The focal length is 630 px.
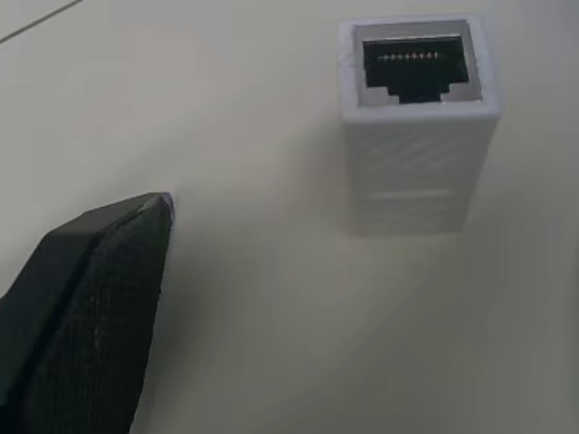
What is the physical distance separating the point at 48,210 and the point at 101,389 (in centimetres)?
4.6

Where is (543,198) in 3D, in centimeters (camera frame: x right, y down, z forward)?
(4.3, -0.3, 10.2)

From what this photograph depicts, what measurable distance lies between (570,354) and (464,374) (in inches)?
0.64

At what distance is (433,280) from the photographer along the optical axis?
9.8 cm

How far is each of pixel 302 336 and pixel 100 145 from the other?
52mm

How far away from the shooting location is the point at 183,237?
0.10 meters

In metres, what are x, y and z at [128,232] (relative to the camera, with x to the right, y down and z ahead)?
(-0.021, 0.002, 0.084)

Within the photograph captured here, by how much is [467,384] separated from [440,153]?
1.34 inches

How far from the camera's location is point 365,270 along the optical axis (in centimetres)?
10.0

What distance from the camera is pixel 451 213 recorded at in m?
0.10

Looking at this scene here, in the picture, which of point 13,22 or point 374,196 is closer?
point 374,196

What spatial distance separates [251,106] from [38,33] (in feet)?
0.18

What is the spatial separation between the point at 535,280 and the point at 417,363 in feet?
0.08

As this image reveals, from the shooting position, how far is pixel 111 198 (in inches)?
4.33

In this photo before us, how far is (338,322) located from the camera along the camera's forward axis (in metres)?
0.10

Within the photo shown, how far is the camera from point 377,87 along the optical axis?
3.18 inches

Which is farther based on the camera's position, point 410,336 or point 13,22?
point 13,22

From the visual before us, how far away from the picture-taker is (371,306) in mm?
97

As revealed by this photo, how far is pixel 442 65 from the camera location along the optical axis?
81 mm

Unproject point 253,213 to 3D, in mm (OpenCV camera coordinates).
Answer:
(-6, -1, 106)
